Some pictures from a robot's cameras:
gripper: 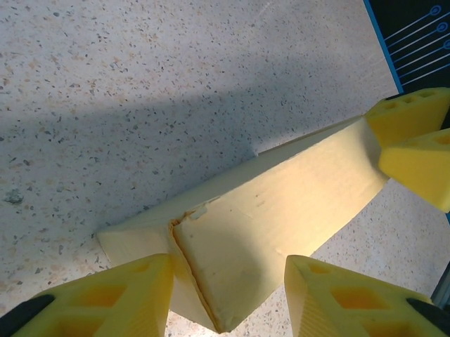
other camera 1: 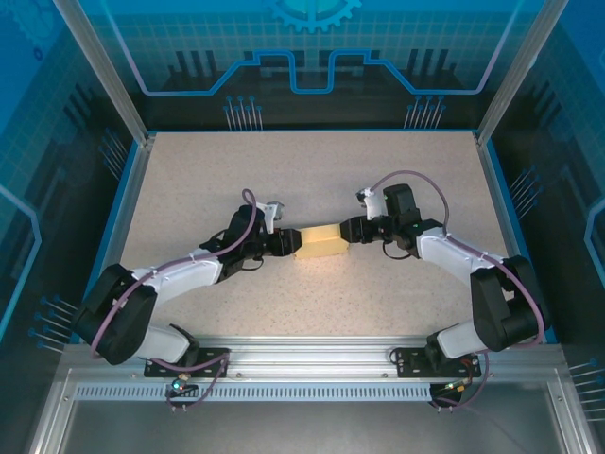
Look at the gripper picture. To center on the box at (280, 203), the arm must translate right.
